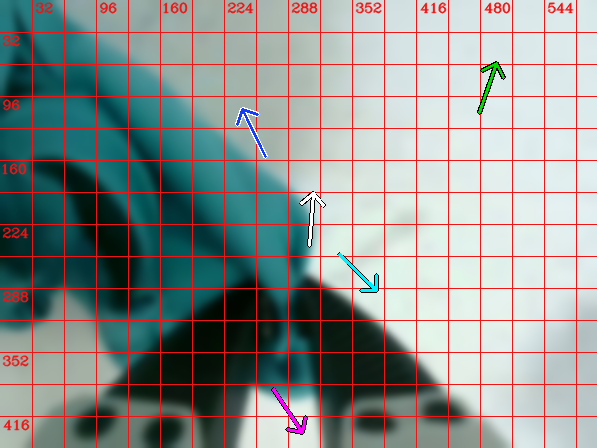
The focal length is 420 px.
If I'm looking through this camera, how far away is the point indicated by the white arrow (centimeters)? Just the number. 16.9
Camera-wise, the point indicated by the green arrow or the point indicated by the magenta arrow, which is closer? point indicated by the green arrow
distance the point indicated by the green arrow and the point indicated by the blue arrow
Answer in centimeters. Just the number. 9.7
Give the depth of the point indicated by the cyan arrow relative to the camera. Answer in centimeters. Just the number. 17.8
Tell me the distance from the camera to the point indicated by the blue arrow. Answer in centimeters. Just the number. 16.4
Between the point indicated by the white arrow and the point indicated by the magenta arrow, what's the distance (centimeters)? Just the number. 11.0
